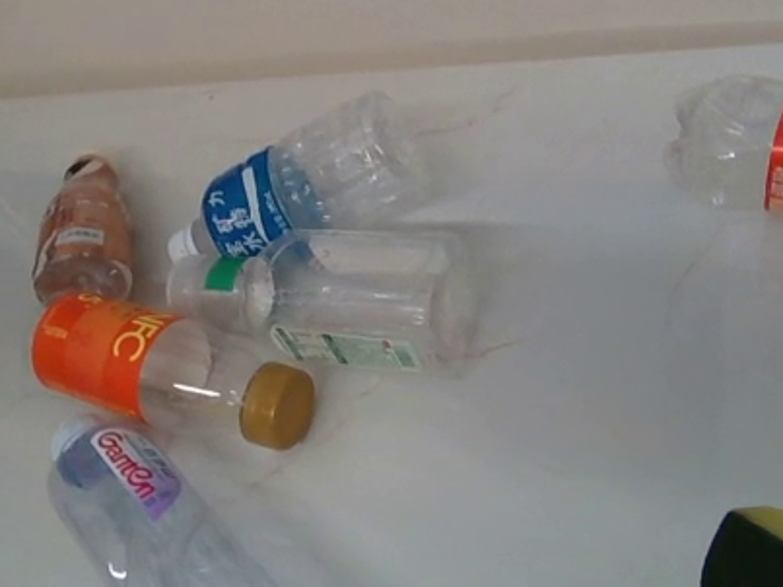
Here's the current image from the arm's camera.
Would going 50 centimeters forward take the gripper's fingertips beyond the brown cap near (276, 414)? Yes.
In the picture, do the jaws of the gripper sit to the left or to the right of the brown cap near (276, 414)? Right.
